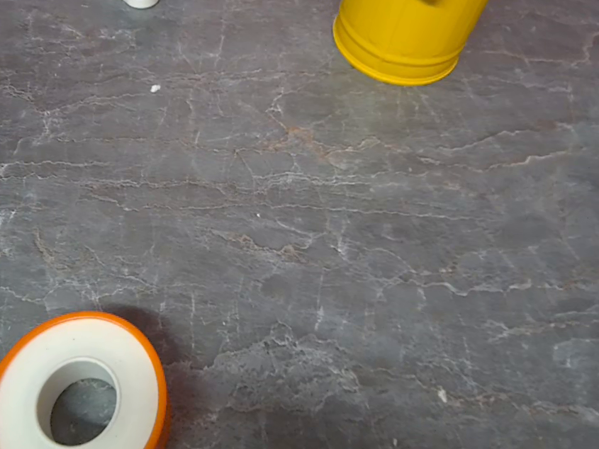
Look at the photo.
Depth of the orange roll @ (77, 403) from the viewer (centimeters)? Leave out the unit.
19.6
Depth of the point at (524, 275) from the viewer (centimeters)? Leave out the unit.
28.0
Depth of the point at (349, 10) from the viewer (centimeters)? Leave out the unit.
33.3
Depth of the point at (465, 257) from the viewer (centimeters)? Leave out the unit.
27.9
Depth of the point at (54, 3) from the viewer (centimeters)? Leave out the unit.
33.0
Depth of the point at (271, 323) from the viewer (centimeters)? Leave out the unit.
23.5
